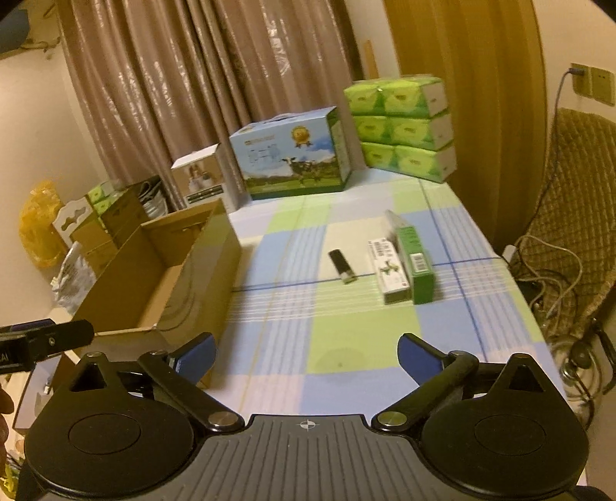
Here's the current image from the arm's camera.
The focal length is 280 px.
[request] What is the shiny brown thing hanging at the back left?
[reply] A curtain
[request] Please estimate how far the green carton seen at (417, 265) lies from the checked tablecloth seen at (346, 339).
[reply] 138 mm
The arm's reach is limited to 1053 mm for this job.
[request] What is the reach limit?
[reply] The reach limit is 1053 mm.
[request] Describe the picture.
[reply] A black gripper faces a table with a checked cloth, holding a few small items in the middle, with boxes and stacked green packs around them and curtains behind.
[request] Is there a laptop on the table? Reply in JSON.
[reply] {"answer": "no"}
